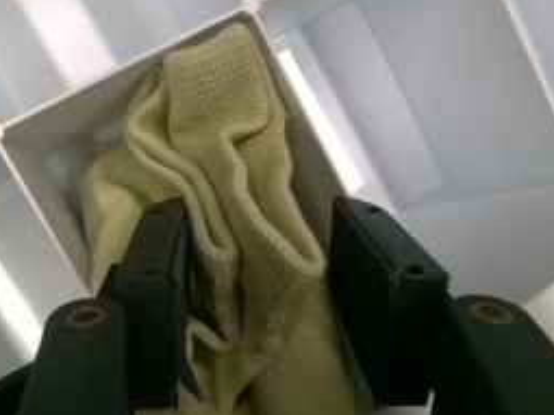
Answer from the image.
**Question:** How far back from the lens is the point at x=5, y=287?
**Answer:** 136 millimeters

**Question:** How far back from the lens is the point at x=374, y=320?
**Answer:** 75 millimeters

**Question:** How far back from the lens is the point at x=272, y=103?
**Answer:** 93 millimeters

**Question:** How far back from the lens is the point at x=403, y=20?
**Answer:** 155 millimeters

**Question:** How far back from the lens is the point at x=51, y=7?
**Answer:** 136 millimeters

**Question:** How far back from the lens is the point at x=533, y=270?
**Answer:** 105 millimeters

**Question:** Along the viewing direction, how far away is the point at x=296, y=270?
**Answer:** 80 millimeters

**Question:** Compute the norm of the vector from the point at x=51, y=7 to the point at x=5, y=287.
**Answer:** 87 millimeters

